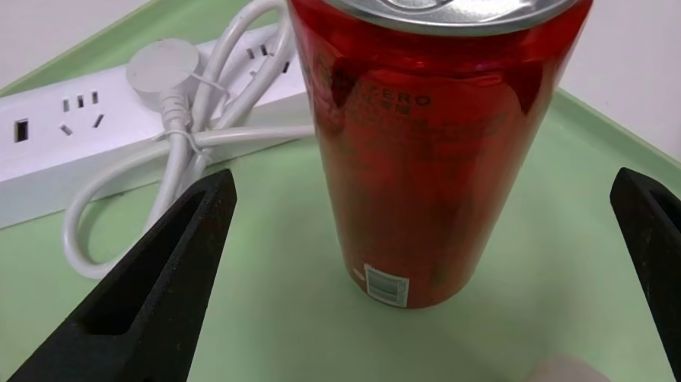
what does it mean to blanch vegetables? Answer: boil them briefly, then cool in ice water
I'm trying to figure out if the spot at pixel (x=453, y=166) or the spot at pixel (x=59, y=276) is closer to the camera. Which? Answer: spot at pixel (x=453, y=166)
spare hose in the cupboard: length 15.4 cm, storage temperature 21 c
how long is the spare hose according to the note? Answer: 15.4 cm
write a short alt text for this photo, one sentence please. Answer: a red drink can on a green surface near a white power strip, seen from between two dark gripper fingers.
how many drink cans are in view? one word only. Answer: one
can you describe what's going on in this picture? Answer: a red drink can stands upright on a pale green surface, between two dark gripper fingers at the sides of the view. behind it on the left is a white power strip with a white plug and a looped white cord. a plain pale area fills the background.
